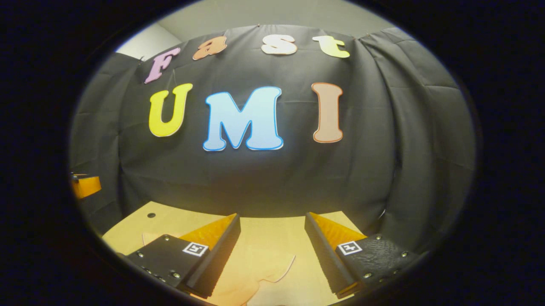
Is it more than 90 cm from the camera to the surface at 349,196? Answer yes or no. No
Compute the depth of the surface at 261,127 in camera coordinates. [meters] Close to 0.600 m.
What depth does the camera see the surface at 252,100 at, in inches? Depth: 23.6 in.
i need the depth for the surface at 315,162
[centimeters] The camera is 61.5 cm from the surface at 315,162.
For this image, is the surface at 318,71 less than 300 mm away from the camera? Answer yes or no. No
